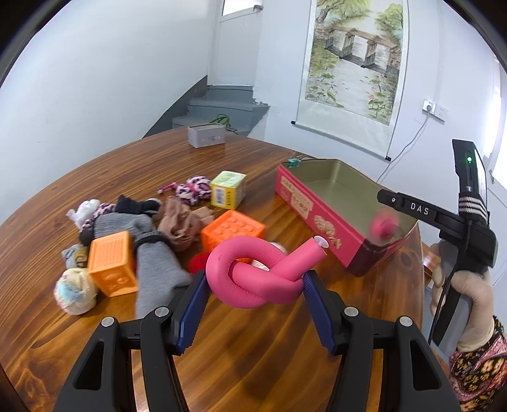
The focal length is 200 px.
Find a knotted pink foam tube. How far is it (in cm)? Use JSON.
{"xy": [253, 276], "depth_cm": 10.9}
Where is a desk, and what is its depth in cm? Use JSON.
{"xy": [253, 349], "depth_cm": 16.3}
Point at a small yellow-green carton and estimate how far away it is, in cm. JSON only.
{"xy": [228, 189], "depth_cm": 30.5}
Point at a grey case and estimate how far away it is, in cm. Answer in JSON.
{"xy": [206, 135], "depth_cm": 54.9}
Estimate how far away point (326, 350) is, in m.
0.162
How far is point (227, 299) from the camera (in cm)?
10.5
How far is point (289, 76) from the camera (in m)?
1.178
